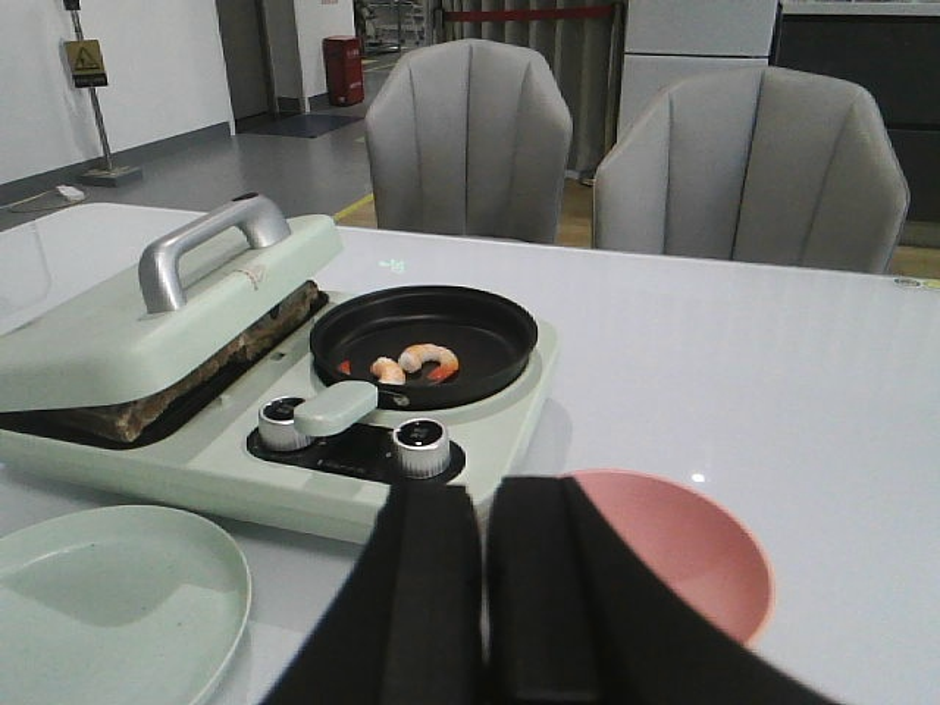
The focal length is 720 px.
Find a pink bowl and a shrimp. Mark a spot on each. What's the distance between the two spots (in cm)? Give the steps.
Pink bowl: pixel (693, 544), depth ≈ 38.7 cm
Shrimp: pixel (419, 353), depth ≈ 51.4 cm
Offset across the image ≈ 18.3 cm
Depth offset = 51.4 - 38.7 = 12.7 cm
Distance = √(offset across the image² + depth offset²) = √(18.3² + 12.7²) = 22.3 cm
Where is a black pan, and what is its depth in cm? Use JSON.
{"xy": [488, 329], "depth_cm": 56.2}
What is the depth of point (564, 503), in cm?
10.2
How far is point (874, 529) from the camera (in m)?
0.44
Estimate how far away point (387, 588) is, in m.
0.08
